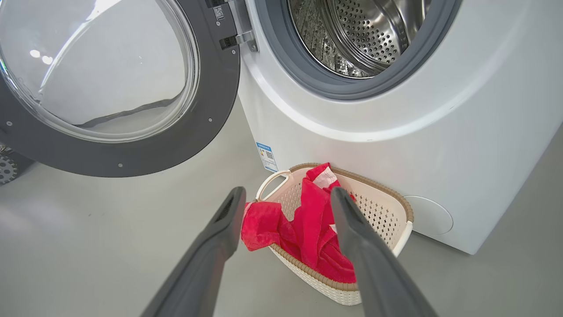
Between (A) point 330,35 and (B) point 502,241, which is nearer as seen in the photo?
(B) point 502,241

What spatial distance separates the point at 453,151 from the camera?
32.5cm

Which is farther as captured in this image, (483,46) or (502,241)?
(502,241)

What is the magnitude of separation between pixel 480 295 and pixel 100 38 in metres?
0.812

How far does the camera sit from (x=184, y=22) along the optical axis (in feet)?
1.276

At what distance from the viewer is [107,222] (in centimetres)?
80.8

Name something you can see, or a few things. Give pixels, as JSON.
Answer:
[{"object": "toothed wheel", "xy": [6, 169]}]

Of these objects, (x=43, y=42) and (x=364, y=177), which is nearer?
(x=43, y=42)

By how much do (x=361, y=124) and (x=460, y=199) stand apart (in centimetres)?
21.7

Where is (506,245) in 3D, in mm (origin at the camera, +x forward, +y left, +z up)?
(440, -487, -149)

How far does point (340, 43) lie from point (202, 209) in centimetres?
73.6

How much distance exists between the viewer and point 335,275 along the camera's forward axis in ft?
1.408

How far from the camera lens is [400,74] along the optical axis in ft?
1.071

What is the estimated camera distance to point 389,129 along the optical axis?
15.31 inches

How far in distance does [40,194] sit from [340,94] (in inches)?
61.95

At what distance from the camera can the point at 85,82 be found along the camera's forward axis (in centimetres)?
35.7

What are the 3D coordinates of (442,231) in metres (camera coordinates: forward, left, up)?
(0.433, -0.331, -0.113)

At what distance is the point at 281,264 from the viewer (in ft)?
1.726
